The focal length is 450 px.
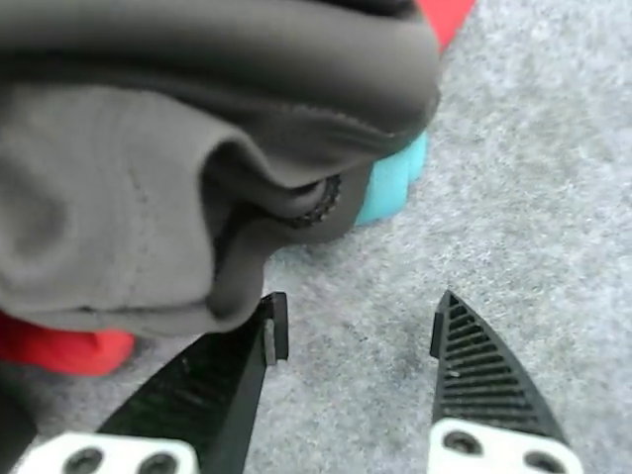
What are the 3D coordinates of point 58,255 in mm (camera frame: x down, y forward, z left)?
(3, 72, 41)

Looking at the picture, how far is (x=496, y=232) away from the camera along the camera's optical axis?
0.14m

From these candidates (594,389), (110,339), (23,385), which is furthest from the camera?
(594,389)

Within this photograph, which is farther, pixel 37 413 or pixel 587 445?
pixel 587 445

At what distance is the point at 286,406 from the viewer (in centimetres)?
14.6

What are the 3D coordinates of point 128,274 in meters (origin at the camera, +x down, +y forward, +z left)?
(0.006, 0.071, 0.030)

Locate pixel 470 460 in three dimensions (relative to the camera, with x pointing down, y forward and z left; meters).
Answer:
(0.034, 0.069, -0.023)

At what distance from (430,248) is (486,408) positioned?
0.06m

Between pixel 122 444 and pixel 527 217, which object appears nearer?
pixel 122 444

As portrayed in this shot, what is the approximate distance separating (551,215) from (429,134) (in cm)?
4.8

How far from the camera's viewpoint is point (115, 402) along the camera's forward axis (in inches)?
5.52

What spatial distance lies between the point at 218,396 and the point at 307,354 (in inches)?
2.33

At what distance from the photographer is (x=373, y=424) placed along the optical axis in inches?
5.90

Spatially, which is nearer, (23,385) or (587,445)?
(23,385)

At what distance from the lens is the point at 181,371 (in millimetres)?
93

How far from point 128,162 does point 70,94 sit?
0.046 feet

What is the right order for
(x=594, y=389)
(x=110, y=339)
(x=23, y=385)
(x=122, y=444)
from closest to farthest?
(x=122, y=444) < (x=110, y=339) < (x=23, y=385) < (x=594, y=389)

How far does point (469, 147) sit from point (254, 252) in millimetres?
75

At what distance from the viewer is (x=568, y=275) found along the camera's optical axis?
5.89 inches

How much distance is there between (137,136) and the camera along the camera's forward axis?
0.203 feet

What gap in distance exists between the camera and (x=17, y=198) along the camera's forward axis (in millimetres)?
71

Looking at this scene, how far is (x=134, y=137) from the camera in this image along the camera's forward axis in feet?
0.20

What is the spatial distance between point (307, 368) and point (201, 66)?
104mm
